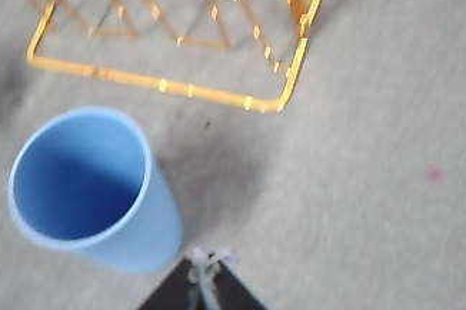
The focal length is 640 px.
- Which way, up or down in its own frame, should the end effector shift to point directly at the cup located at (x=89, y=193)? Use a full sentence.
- To aim directly at the cup located at (x=89, y=193), the end effector must shift, in its own frame, down.
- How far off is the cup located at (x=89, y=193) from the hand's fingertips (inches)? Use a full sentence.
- Measured at the fingertips, my distance to the cup located at (x=89, y=193) is 11.7 in.
